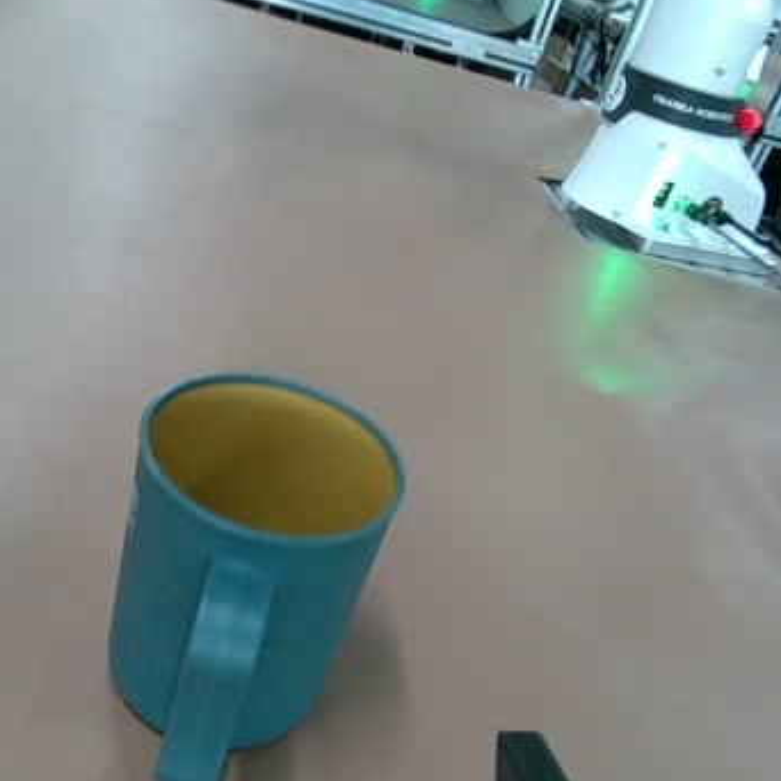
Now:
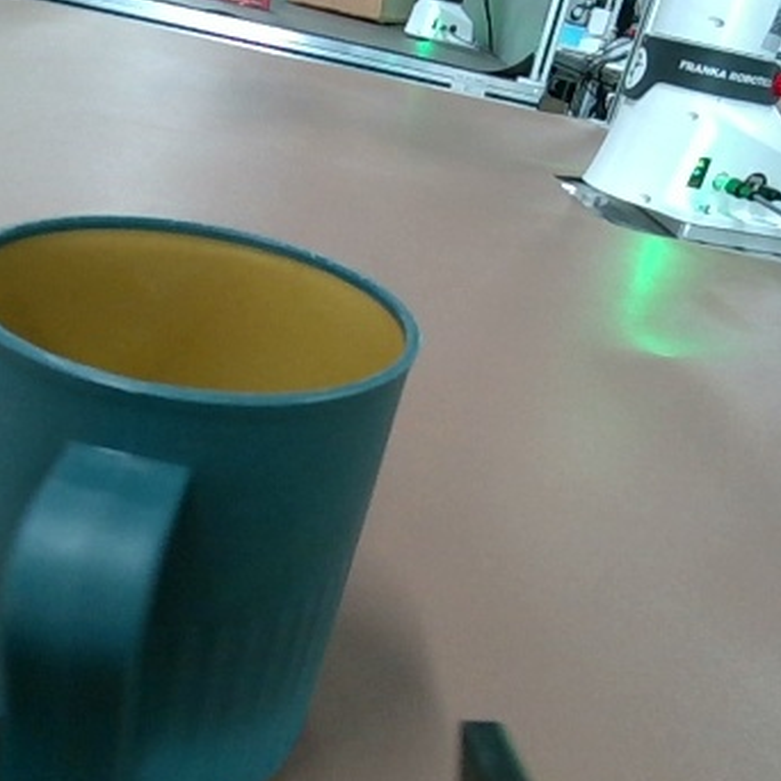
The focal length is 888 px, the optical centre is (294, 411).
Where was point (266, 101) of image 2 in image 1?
[277, 89]
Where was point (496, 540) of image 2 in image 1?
[450, 557]
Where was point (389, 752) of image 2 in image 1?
[369, 709]
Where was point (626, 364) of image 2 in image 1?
[570, 396]
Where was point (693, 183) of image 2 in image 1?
[656, 203]
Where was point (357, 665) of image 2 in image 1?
[350, 650]
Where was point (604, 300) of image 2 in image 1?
[561, 327]
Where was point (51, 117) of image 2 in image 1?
[90, 121]
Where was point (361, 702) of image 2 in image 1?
[352, 675]
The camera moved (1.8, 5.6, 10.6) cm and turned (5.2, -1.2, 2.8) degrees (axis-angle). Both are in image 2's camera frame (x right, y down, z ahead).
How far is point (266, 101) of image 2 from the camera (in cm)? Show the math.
Same point in image 1: (277, 89)
Lens distortion: small
Corrected for the turn = (277, 89) rotated by (-5.2, 1.2, -2.8) degrees = (282, 178)
Disparity in y = 178 - 101 = 77 px
Pixels from centre = 178 - 411 = -233 px
Depth = (focal length × move down - pixels from centre × move ahead) / disparity = (888 × 5.6 - (-233) × 10.6) / 77 = (4972.8 - (-2469.8)) / 77 = 7442.6 / 77 = 96.7 cm
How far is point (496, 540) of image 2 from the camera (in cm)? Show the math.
Same point in image 1: (450, 557)
Lens distortion: small
Corrected for the turn = (450, 557) rotated by (-5.2, 1.2, -2.8) degrees = (482, 633)
Disparity in y = 633 - 540 = 93 px
Pixels from centre = 633 - 411 = 222 px
Depth = (focal length × move down - pixels from centre × move ahead) / disparity = (888 × 5.6 - 222 × 10.6) / 93 = (4972.8 - 2353.2) / 93 = 2619.6 / 93 = 28.2 cm
